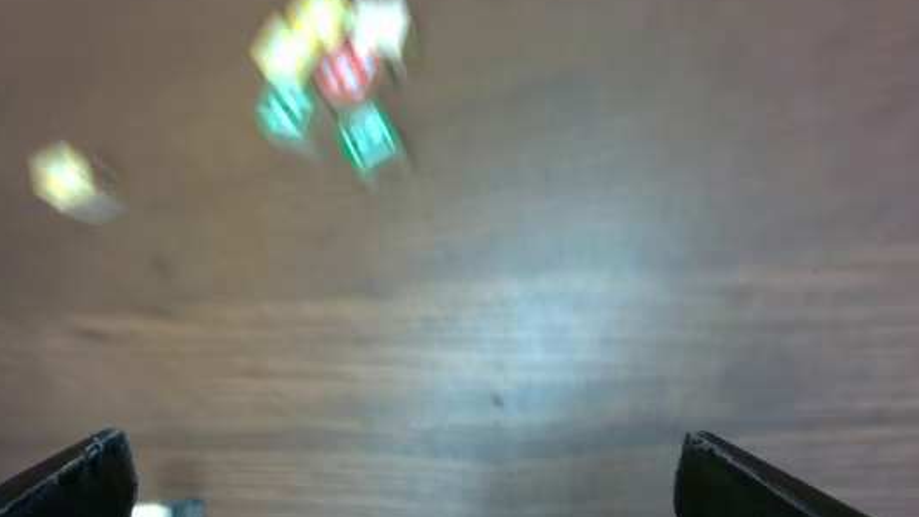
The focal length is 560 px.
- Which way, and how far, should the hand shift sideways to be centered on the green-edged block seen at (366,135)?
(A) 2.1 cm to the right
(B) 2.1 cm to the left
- B
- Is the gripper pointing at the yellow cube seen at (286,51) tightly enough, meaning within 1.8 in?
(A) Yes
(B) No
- B
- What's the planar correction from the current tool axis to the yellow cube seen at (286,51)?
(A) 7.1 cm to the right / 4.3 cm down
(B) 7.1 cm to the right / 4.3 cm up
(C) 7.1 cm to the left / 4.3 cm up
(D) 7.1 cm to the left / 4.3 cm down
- C
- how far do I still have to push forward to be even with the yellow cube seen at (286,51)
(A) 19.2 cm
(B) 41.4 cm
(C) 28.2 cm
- C
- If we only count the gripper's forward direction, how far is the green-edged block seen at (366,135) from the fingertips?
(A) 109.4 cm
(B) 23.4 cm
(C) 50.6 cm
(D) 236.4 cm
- B
